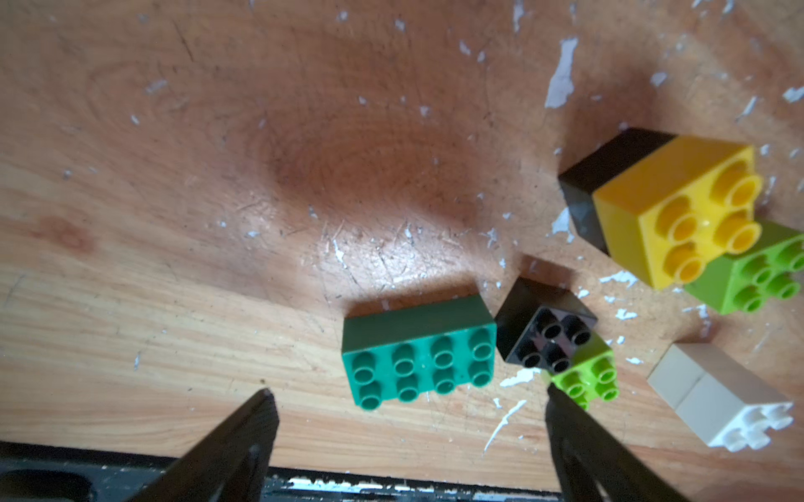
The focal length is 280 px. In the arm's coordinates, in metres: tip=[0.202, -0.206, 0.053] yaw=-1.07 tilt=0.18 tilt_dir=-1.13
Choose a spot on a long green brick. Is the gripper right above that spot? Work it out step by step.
Long green brick: at (414, 351)
Going straight down, the gripper lands at: (397, 350)
Error right in the image ~ 0.008 m
Error up in the image ~ -0.002 m
Image right, in the arm's axes = (cos(yaw), sin(yaw)) = (cos(-1.07), sin(-1.07)) = (0.480, -0.877)
Image up, in the arm's axes = (-sin(yaw), cos(yaw)) = (0.877, 0.480)
Move = error right * image right + error up * image up = 0.008 * (0.480, -0.877) + (-0.002) * (0.877, 0.480) = (0.002, -0.008) m
Goal = tip + move = (0.202, -0.206) + (0.002, -0.008) = (0.204, -0.214) m
Distance to move = sqrt(0.002**2 + (-0.008)**2) = 0.008 m
Lined up (within 0.02 m)? 0.008 < 0.02, so yes
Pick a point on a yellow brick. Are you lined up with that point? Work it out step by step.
Yellow brick: at (674, 208)
Going straight down, the gripper lands at: (397, 350)
Error right in the image ~ 0.075 m
Error up in the image ~ 0.060 m
Image right, in the arm's axes = (cos(yaw), sin(yaw)) = (cos(-1.07), sin(-1.07)) = (0.480, -0.877)
Image up, in the arm's axes = (-sin(yaw), cos(yaw)) = (0.877, 0.480)
Move = error right * image right + error up * image up = 0.075 * (0.480, -0.877) + 0.060 * (0.877, 0.480) = (0.089, -0.037) m
Goal = tip + move = (0.202, -0.206) + (0.089, -0.037) = (0.291, -0.243) m
Distance to move = sqrt(0.089**2 + (-0.037)**2) = 0.096 m
Lined up (within 0.02 m)? 0.096 >= 0.02, so no
